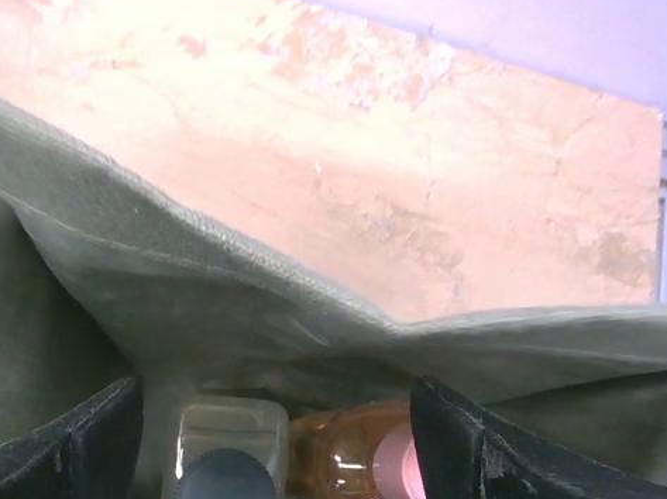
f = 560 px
Q1. how much do we shift the wrist sideways to center the fingers on the orange bottle seen at (x=363, y=465)
(in centimeters)
A1. 3.2 centimeters right.

